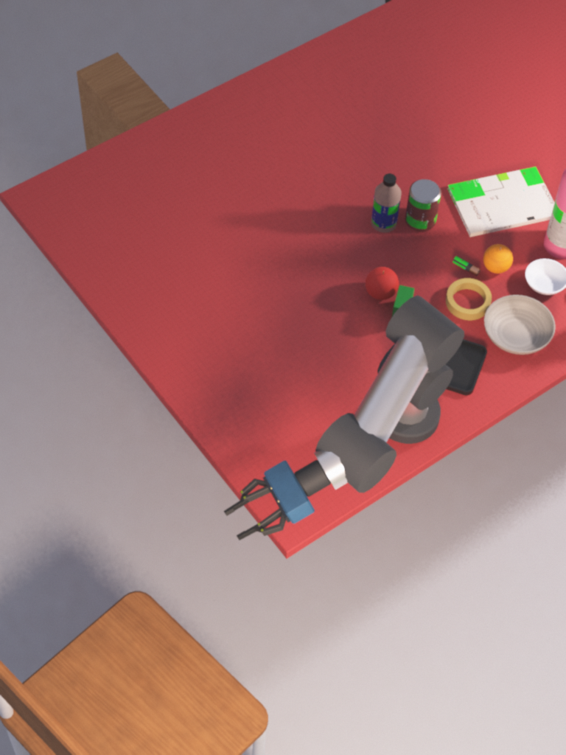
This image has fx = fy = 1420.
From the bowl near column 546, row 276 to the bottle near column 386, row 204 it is 0.4 m.
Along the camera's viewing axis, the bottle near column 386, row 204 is 3.3 m out.
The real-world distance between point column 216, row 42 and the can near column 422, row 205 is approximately 1.8 m.
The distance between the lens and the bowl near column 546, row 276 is 3.3 m.
